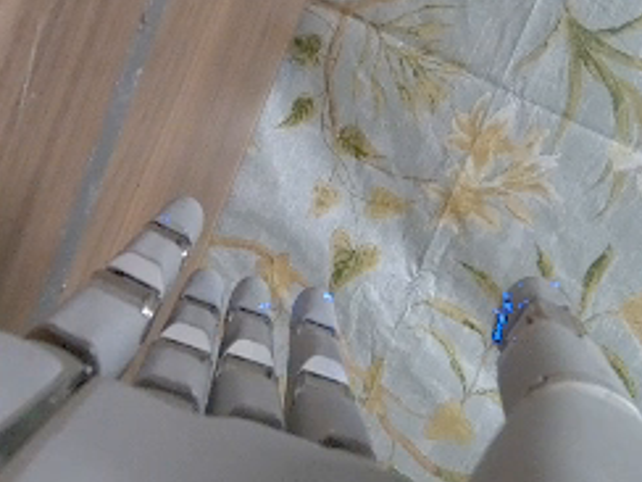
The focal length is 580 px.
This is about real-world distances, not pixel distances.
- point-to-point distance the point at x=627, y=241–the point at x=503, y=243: 3.8 inches
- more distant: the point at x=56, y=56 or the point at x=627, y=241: the point at x=627, y=241
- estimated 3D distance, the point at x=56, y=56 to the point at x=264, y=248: 13.0 inches
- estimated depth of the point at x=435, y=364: 20.5 inches
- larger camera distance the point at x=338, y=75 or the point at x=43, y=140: the point at x=338, y=75
